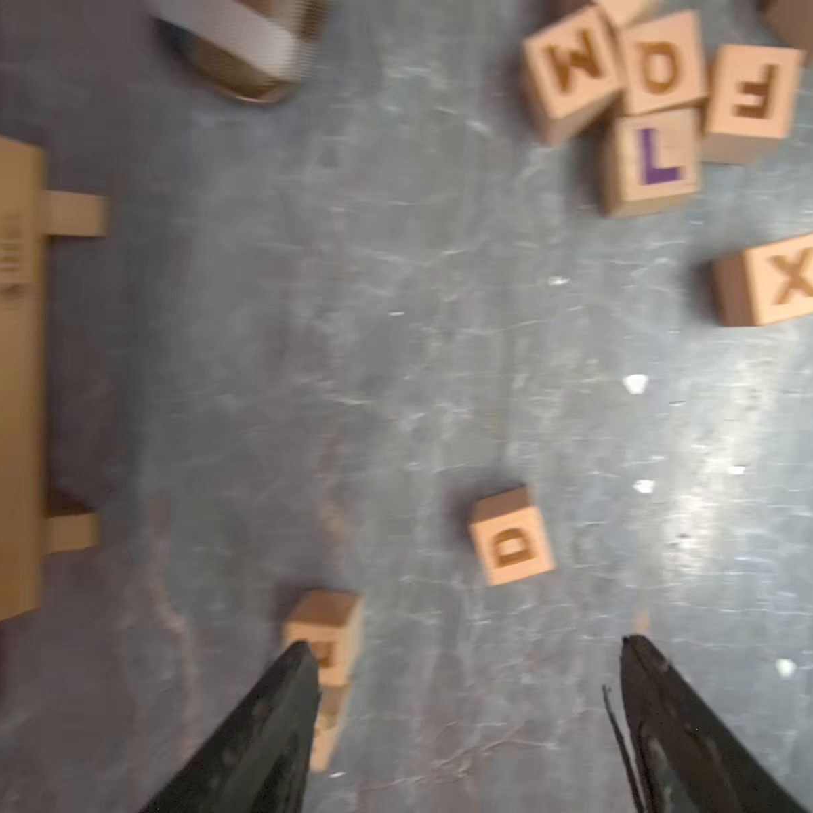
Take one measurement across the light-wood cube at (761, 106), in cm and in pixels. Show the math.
True span ~ 3.3 cm
Edges: (709, 99), (794, 111)
Span in the image = sqrt((794 - 709)**2 + (111 - 99)**2) = 86 px
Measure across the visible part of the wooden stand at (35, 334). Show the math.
True span ~ 19.0 cm
Edges: (33, 147), (39, 603)
Span in the image = sqrt((39 - 33)**2 + (603 - 147)**2) = 456 px
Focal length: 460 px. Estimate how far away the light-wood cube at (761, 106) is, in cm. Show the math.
Depth = focal length * true span / span in the image = 460 * 3.3 / 86 = 17.7 cm
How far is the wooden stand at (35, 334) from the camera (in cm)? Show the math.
Depth = focal length * true span / span in the image = 460 * 19.0 / 456 = 19.2 cm
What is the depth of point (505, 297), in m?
0.224
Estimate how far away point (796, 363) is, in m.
0.217
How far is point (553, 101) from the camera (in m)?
0.184
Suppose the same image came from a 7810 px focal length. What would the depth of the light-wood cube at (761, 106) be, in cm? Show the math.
Depth = focal length * true span / span in the image = 7810 * 3.3 / 86 = 299.7 cm
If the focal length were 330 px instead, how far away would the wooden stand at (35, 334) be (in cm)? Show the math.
Depth = focal length * true span / span in the image = 330 * 19.0 / 456 = 13.8 cm
